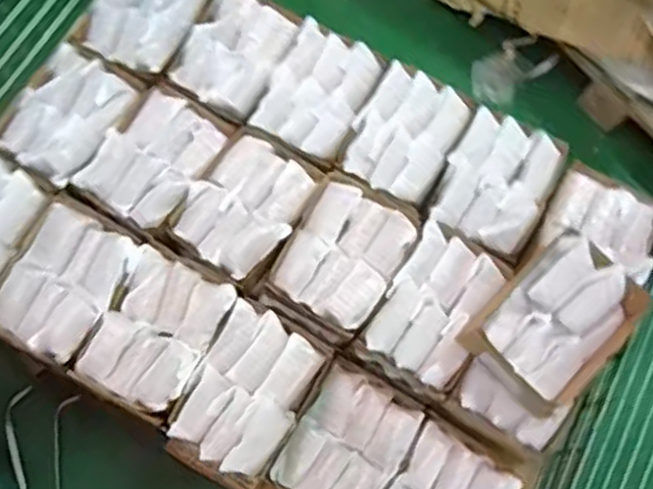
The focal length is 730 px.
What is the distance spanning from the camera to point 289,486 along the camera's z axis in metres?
1.019

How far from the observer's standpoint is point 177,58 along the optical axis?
113.5cm

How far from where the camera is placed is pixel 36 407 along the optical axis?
1.280 meters

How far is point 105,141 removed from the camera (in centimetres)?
107.5

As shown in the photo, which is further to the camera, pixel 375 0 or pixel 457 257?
pixel 375 0

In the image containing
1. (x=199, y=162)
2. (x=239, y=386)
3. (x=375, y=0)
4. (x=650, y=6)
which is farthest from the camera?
(x=375, y=0)

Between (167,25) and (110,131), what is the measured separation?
0.206 m

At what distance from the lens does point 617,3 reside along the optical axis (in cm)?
140.5

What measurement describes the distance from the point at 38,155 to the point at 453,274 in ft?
2.049

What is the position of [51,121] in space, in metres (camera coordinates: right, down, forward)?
(-0.416, -0.186, 1.083)

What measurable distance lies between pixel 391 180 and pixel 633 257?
364mm

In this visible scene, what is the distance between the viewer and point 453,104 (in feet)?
3.734

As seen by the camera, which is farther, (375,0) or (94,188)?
(375,0)

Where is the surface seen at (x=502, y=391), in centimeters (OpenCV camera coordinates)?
(24.0, 20.1, 101.5)

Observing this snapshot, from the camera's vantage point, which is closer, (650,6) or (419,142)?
(419,142)

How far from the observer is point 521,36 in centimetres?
157.1

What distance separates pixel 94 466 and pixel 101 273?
45.6 cm

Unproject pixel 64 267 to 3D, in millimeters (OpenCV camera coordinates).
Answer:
(-372, 33, 1016)

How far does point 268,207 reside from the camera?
1075 millimetres

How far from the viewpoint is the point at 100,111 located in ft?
3.581

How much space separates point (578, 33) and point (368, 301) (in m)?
0.816

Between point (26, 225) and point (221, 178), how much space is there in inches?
11.35

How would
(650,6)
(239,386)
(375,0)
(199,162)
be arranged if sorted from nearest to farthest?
(239,386), (199,162), (650,6), (375,0)
